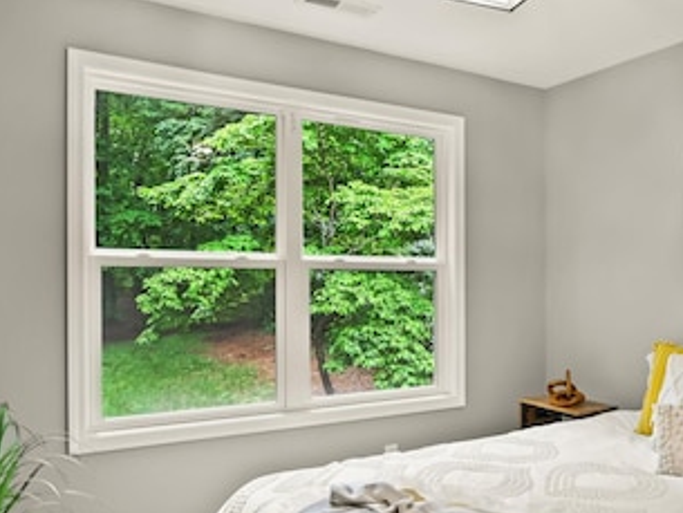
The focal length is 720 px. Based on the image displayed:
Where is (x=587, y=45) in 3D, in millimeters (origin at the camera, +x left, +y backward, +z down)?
(-1293, -3688, -1104)

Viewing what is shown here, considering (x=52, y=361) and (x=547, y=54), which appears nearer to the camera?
(x=52, y=361)

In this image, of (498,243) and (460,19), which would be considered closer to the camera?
(460,19)

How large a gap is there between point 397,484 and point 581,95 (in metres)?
2.74

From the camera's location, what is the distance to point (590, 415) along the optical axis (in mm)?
3669

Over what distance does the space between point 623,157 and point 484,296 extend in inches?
44.6

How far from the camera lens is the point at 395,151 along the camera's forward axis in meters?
4.12

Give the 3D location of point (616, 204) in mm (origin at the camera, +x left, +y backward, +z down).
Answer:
(-1554, -3905, -294)

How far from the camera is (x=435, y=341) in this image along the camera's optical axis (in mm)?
4198

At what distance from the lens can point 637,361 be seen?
146 inches

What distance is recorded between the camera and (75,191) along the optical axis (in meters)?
3.31

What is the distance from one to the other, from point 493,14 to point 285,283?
165 centimetres

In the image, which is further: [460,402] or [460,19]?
[460,402]

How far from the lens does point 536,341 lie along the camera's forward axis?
14.4ft

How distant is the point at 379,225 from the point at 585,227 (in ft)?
3.99

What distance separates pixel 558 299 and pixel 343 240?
1413 mm

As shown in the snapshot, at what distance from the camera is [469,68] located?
13.8 ft

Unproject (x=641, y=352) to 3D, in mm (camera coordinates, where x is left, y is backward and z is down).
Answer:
(-1624, -3693, 521)

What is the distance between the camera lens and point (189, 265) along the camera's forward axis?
141 inches

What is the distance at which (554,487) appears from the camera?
2.38 meters

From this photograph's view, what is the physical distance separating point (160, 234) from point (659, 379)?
7.88 feet
